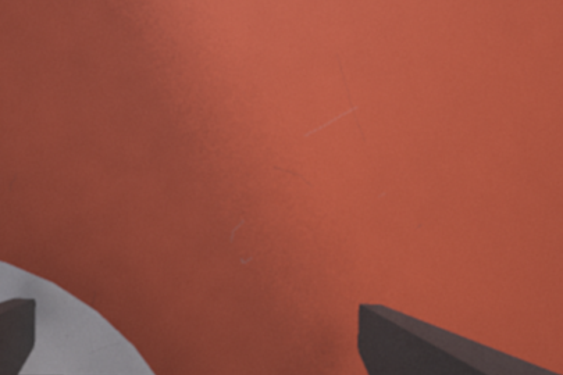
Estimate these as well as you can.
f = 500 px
[request] Are my finger tips less than 3 centimeters off from the surface at (x=341, y=161)? Answer in JSON.
[reply] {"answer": false}
[request] how far ahead of the gripper tips is the surface at (x=366, y=164) along its axis
[centimeters] Answer in JSON.
[reply] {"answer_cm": 2.1}
[request] Measure the sideways offset of the surface at (x=366, y=164) from the jaws. [centimeters] Answer in JSON. Use signs: + is right.
[reply] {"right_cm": 4.9}
